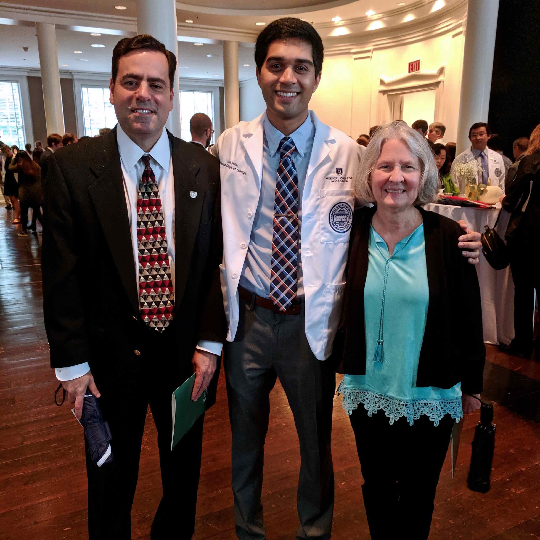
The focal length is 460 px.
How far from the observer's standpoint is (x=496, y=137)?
5.74 m

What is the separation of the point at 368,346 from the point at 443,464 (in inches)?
39.0

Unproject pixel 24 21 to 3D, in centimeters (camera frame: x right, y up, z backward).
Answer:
(-504, 510, -952)

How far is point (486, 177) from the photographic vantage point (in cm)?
466

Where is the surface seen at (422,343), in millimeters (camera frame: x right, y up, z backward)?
(463, -224, -1409)

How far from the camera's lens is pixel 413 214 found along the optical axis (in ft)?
4.75

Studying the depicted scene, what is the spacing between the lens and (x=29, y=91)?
17.1 metres

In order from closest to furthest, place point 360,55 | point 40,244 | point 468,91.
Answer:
point 468,91
point 40,244
point 360,55

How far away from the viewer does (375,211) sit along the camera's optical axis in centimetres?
153

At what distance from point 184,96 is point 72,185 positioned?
20.2 meters

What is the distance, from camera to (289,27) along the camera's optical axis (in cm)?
145

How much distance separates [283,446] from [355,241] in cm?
138

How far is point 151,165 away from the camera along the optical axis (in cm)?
142

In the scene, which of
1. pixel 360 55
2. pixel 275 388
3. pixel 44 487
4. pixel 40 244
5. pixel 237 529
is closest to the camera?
pixel 237 529

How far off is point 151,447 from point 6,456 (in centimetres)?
72

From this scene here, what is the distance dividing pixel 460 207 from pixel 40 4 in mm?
9223

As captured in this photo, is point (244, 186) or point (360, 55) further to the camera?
point (360, 55)

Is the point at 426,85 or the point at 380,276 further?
the point at 426,85

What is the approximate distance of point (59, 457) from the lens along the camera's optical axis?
2328 millimetres

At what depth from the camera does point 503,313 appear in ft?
12.3

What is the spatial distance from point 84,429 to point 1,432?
59.1 inches

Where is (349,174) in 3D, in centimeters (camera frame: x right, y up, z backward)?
(27, 32, -156)
